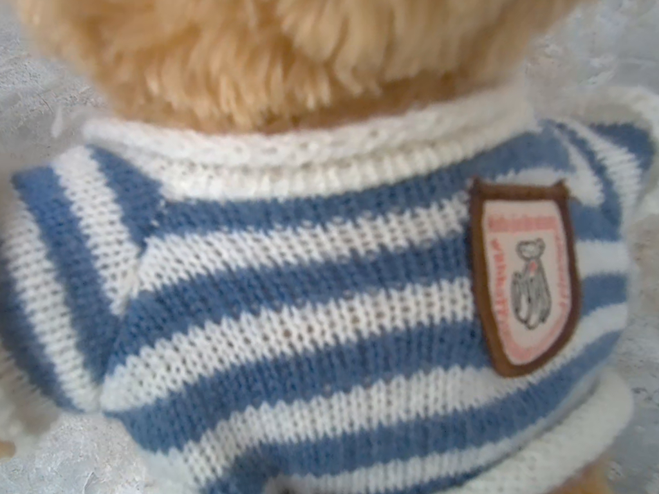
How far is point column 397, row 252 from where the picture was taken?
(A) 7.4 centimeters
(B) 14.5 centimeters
A
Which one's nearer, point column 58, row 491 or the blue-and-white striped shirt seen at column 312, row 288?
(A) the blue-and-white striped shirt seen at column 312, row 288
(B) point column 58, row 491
A
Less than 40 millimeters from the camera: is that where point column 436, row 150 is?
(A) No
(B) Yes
A
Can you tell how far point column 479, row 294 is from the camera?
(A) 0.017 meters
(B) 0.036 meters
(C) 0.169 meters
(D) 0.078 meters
D
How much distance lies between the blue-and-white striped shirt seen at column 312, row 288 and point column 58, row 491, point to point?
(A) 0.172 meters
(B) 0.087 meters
A
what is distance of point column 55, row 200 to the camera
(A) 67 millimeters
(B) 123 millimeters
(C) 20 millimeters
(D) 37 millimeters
A
